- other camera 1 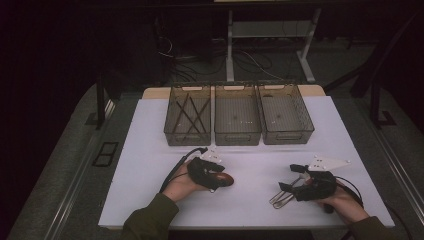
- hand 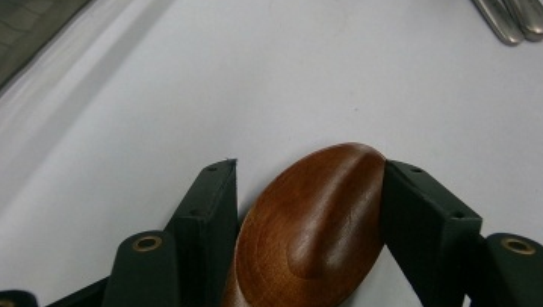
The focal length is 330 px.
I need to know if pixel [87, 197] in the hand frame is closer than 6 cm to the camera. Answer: no
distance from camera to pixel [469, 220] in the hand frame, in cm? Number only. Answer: 6.3
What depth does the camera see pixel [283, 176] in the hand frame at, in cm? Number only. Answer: 10.0
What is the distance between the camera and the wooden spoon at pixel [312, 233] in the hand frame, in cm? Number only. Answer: 8.8
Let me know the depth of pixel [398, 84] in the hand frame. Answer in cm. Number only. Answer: 15.0
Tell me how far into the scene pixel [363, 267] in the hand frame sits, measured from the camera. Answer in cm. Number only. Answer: 8.9
